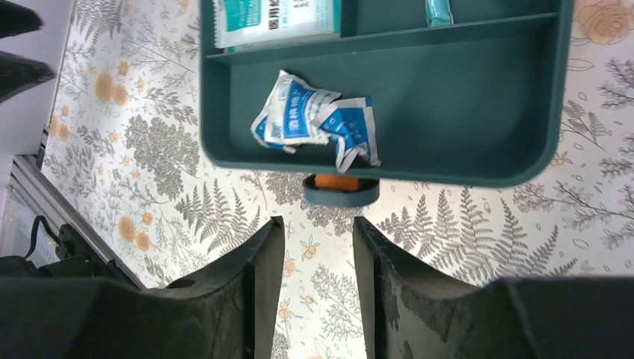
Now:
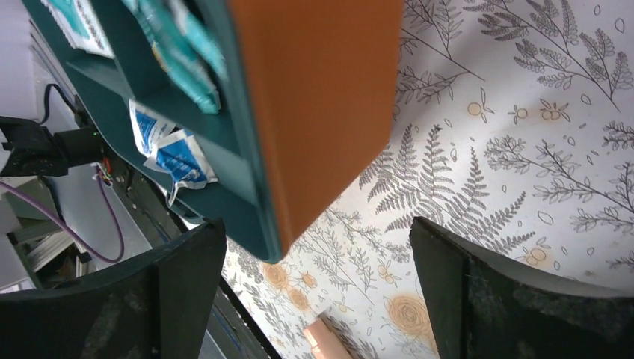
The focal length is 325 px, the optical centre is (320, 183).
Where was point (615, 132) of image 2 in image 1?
[608, 165]
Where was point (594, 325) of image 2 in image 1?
on the gripper
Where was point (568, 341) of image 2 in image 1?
on the gripper
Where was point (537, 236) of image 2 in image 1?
[579, 262]
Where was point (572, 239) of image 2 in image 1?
[609, 257]
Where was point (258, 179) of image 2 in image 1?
moved
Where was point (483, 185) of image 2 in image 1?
[519, 228]
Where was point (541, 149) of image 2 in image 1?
[558, 189]
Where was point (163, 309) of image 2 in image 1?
on the gripper
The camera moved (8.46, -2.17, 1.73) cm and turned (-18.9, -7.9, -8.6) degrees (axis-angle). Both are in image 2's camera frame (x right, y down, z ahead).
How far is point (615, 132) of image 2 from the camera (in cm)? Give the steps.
Same point in image 1: (608, 165)
Lens distortion: small
Without the rotation = (608, 165) rotated by (18.9, 7.9, 8.6) degrees = (729, 98)
Parallax in x = 729 - 615 = 114 px
Pixels from centre = 729 - 320 = 409 px
Depth = (focal length · move right - pixels from centre · move ahead) / parallax = (325 · 8.46 - 409 · 1.73) / 114 = (2749.5 - 707.57) / 114 = 2041.93 / 114 = 17.9 cm
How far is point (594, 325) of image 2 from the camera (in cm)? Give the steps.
Same point in image 1: it moves with the camera, so can't triangulate
Estimated depth ≈ 5.0 cm
